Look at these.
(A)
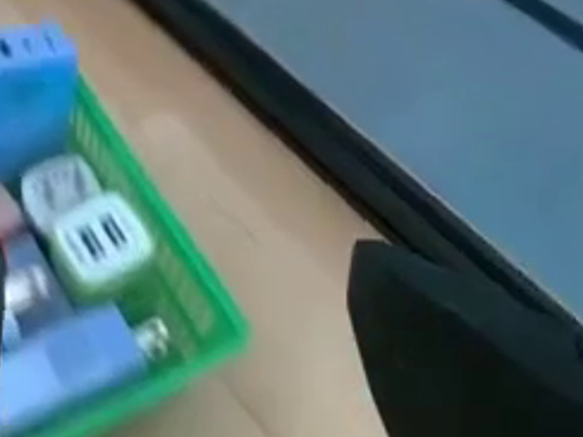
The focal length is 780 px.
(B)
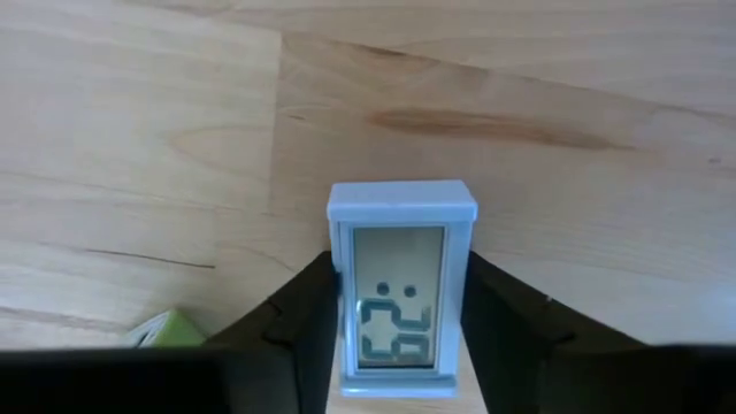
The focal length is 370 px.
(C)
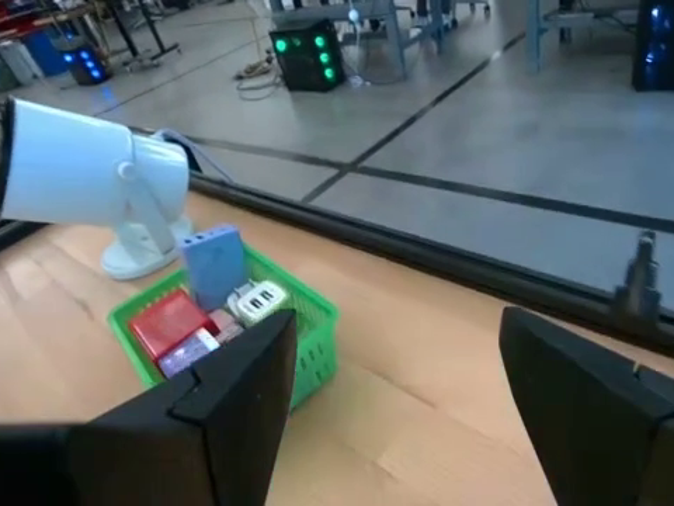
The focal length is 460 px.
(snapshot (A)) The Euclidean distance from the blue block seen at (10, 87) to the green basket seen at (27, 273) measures 7.1 cm.
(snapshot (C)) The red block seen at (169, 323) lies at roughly 31.6 cm from the camera.
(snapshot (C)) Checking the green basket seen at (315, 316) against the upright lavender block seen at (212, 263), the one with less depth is the green basket.
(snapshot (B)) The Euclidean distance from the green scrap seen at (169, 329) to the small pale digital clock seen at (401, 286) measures 6.4 cm.
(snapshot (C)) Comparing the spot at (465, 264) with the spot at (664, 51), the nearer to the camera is the spot at (465, 264).
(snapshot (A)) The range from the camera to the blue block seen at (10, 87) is 27.2 cm.
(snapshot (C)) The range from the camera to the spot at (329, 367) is 30.2 cm.
